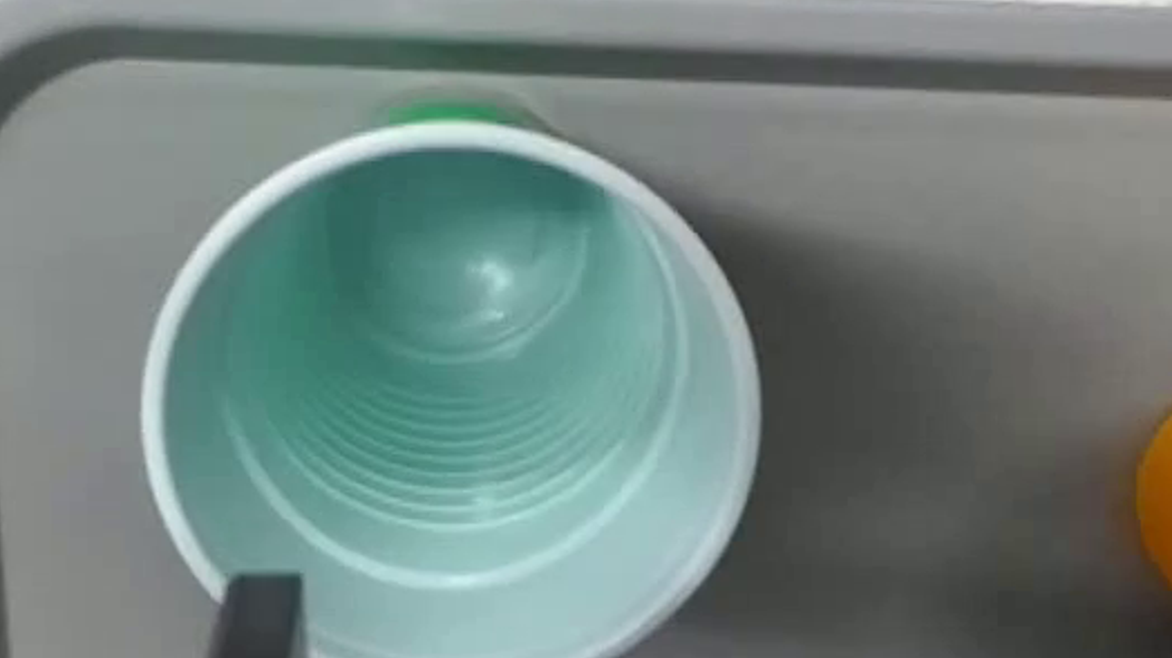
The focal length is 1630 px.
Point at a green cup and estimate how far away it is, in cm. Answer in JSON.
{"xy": [455, 401], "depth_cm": 34.4}
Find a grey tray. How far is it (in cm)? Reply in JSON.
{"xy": [940, 173], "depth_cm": 35.1}
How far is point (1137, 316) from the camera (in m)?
0.36
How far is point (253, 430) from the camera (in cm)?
28.4
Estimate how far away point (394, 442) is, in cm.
32.3
